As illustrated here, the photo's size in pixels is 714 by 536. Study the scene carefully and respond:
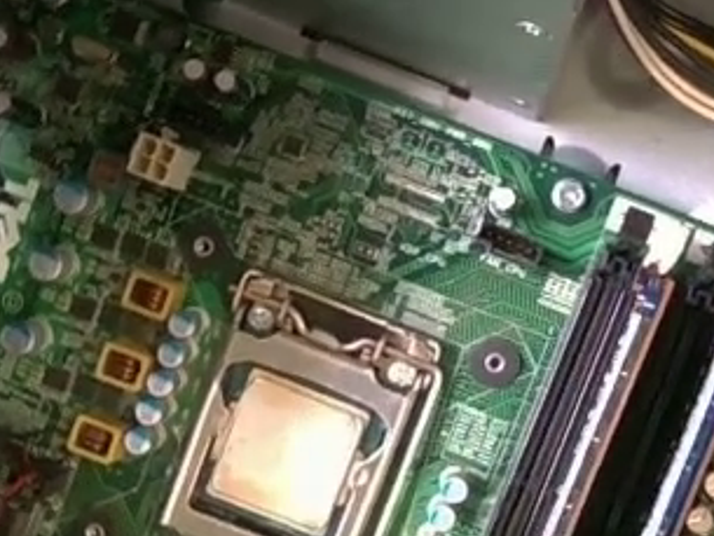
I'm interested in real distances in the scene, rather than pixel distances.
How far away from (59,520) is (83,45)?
0.374 ft

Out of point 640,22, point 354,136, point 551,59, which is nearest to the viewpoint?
point 551,59

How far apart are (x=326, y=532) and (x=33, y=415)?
3.02 inches

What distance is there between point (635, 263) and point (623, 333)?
0.052 feet

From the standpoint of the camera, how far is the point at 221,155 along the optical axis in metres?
0.23

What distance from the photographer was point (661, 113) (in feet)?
0.73

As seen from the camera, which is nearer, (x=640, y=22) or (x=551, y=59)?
(x=551, y=59)

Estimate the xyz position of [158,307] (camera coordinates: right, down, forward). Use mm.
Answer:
(-46, 10, 223)

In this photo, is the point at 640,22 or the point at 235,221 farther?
the point at 235,221

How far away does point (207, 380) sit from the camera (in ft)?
0.73

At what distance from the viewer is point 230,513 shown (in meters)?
0.22

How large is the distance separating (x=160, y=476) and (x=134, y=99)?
0.296 ft

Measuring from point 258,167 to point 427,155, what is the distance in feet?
0.13

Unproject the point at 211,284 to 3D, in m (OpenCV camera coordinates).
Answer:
(-0.034, 0.004, 0.227)

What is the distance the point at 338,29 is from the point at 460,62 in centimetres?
3.5

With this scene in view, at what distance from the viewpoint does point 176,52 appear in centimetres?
22.9

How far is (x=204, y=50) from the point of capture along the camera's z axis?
0.748 ft

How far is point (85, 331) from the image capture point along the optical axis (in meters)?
0.23

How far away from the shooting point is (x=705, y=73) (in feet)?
0.68

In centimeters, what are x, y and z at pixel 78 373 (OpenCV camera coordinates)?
(-6.6, 2.6, 23.2)

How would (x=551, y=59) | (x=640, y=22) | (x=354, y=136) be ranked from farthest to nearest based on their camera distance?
1. (x=354, y=136)
2. (x=640, y=22)
3. (x=551, y=59)

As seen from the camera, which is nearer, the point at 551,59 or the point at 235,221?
the point at 551,59

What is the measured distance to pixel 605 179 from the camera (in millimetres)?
224
